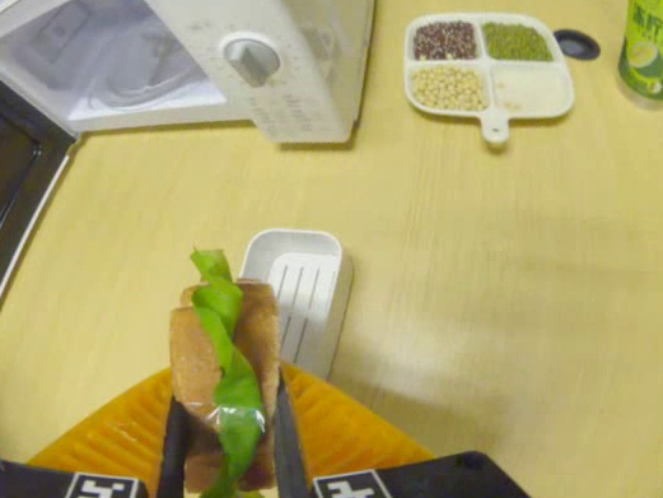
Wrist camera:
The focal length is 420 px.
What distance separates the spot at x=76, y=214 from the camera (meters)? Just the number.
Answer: 0.436
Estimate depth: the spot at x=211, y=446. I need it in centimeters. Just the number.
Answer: 10.7
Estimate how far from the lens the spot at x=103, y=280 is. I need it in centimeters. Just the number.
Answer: 37.8
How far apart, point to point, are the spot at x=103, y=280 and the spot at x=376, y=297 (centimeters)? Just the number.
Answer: 28.0
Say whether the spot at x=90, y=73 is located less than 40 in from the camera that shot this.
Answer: yep
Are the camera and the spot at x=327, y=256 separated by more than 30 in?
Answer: nope
